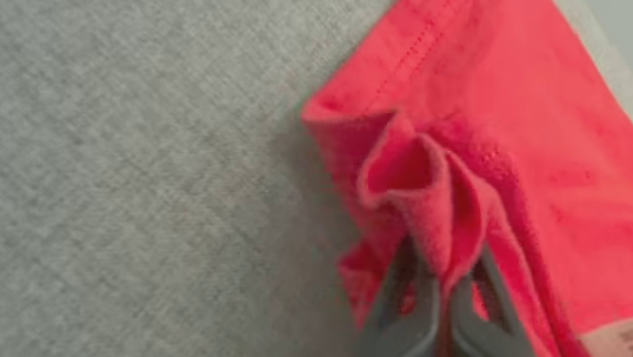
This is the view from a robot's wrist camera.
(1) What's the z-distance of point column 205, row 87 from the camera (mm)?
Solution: Approx. 136 mm.
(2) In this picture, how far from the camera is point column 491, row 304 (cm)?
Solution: Approx. 8.6 cm.
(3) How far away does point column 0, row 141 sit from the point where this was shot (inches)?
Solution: Approx. 4.4 in.
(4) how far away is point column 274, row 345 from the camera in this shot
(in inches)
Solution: Approx. 4.9 in.
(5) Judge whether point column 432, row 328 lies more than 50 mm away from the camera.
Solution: Yes.
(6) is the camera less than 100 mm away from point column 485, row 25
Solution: No.
